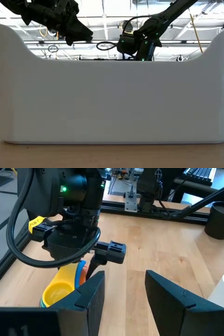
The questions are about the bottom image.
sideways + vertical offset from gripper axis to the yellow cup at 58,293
111 mm left, 111 mm down
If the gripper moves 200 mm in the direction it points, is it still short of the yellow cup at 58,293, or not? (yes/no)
no
